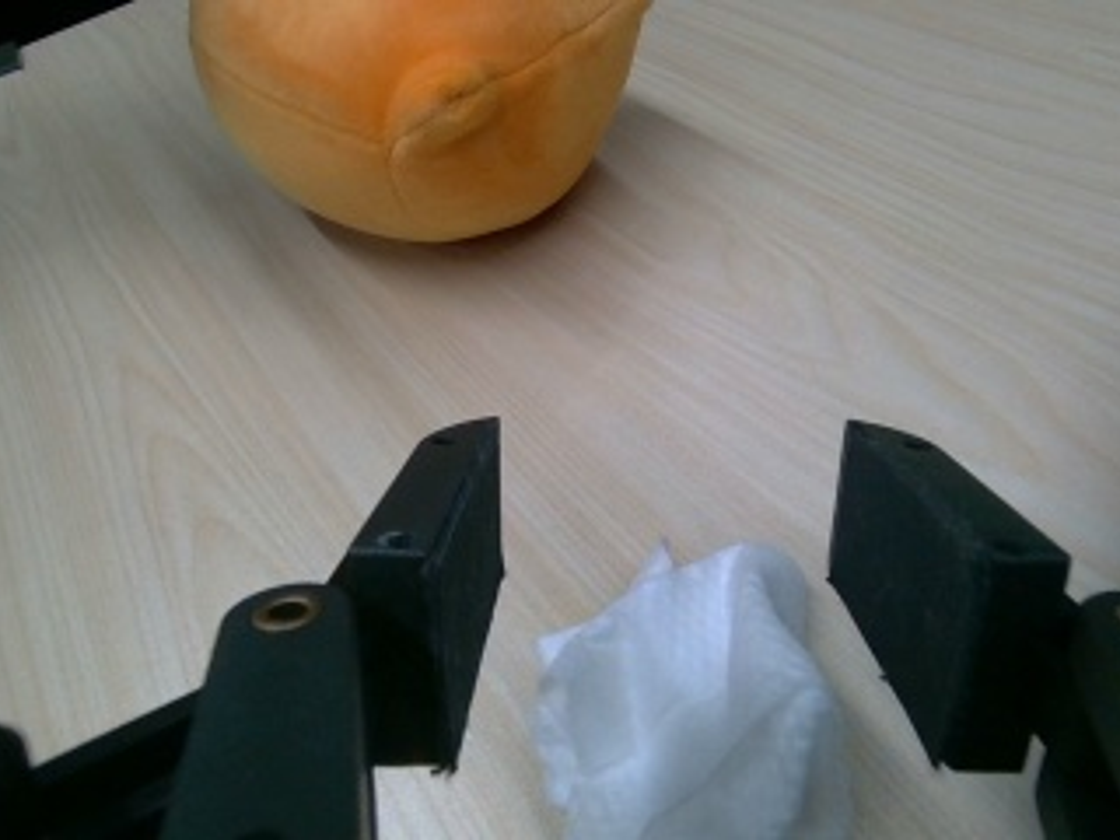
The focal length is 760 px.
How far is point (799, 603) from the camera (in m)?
0.16
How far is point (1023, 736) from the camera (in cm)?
7.3
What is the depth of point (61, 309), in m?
0.29
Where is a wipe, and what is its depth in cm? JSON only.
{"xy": [694, 698], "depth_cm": 13.8}
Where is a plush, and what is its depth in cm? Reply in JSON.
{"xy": [414, 106], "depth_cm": 19.9}
